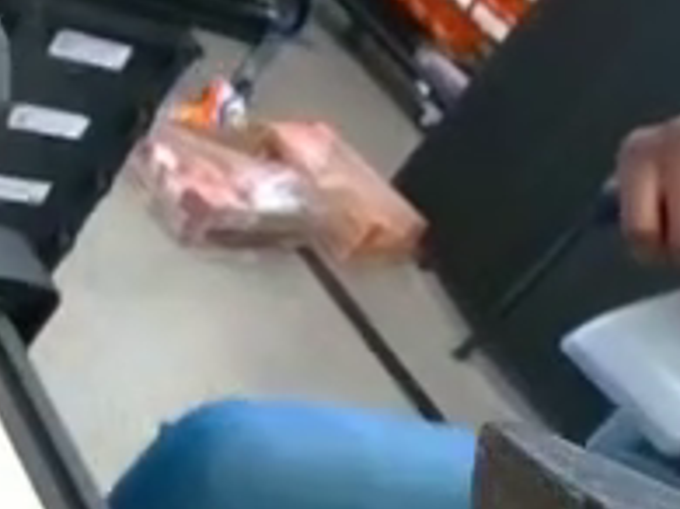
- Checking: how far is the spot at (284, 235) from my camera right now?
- Depth: 2.4 metres.
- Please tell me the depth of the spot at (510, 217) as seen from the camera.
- Looks like 2.6 metres.
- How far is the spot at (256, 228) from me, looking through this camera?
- I'd say 2.3 metres.
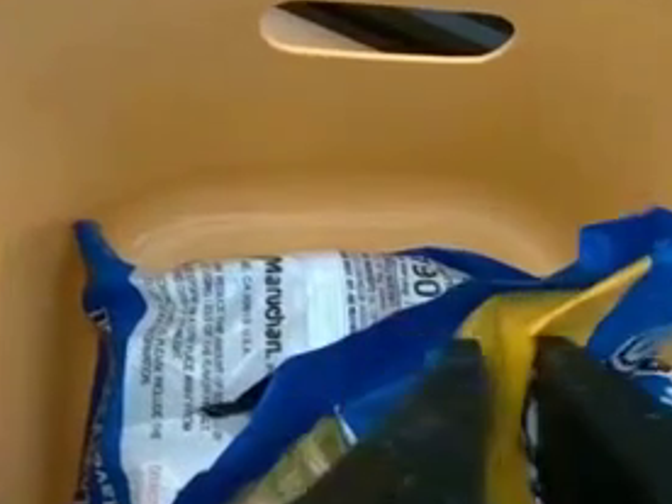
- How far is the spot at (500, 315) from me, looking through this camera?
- I'd say 0.1 metres.
